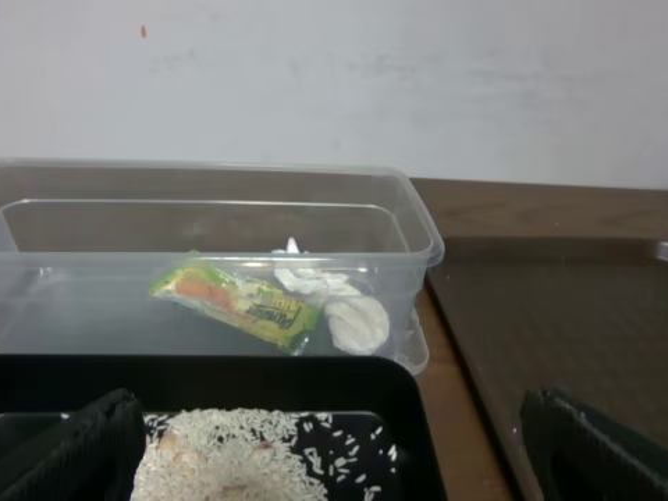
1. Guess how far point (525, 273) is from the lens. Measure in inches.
16.9
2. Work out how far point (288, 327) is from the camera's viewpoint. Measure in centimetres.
28.7
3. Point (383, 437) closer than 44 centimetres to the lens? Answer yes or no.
yes
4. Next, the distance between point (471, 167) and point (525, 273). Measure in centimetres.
22.5
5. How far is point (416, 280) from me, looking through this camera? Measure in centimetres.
27.7
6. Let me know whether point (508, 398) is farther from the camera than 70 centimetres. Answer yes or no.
no
